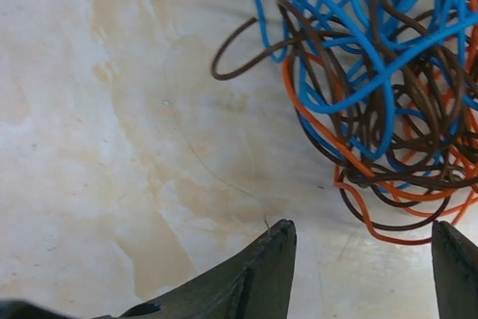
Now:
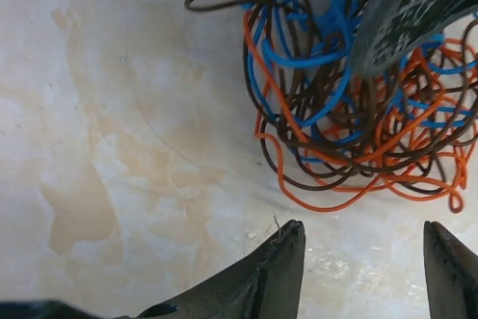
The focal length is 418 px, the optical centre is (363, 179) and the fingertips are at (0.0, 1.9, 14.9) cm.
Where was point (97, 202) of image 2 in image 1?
[170, 249]
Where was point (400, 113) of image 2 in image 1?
[477, 113]
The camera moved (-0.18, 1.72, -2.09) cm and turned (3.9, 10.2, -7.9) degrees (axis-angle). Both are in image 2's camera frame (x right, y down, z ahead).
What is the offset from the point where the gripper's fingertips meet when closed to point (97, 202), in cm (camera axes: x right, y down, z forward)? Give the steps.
In image 1: (170, 249)
Lens distortion: small
Without the rotation = (170, 249) rotated by (-3.9, -10.2, 7.9) degrees = (56, 252)
Disparity in y = 252 - 202 = 50 px
Pixels from centre = 252 - 179 = 73 px
Depth = (focal length × move down - pixels from centre × move ahead) / disparity = (418 × 1.72 - 73 × (-2.09)) / 50 = (718.96 - (-152.57)) / 50 = 871.53 / 50 = 17.4 cm
Right of the camera = (x - centre x) × depth / focal length = (97 - 363) × 17.4 / 418 = -11.1 cm
Down from the camera = (y - centre y) × depth / focal length = (202 - 179) × 17.4 / 418 = 1.0 cm
Offset = (right, down, depth) - fingertips = (-11.1, 1.0, 17.4) - (0.0, 1.9, 14.9) = (-11.1, -0.9, 2.5) cm
Between the fingers? no
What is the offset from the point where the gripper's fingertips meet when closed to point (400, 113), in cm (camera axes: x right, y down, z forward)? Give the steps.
In image 1: (477, 113)
Lens distortion: small
Without the rotation = (477, 113) rotated by (-3.9, -10.2, 7.9) degrees = (405, 154)
Disparity in y = 154 - 113 = 41 px
Pixels from centre = 154 - 179 = -25 px
Depth = (focal length × move down - pixels from centre × move ahead) / disparity = (418 × 1.72 - (-25) × (-2.09)) / 41 = (718.96 - 52.25) / 41 = 666.71 / 41 = 16.3 cm
Right of the camera = (x - centre x) × depth / focal length = (400 - 363) × 16.3 / 418 = 1.4 cm
Down from the camera = (y - centre y) × depth / focal length = (113 - 179) × 16.3 / 418 = -2.6 cm
Offset = (right, down, depth) - fingertips = (1.4, -2.6, 16.3) - (0.0, 1.9, 14.9) = (1.4, -4.5, 1.4) cm
Between the fingers? no
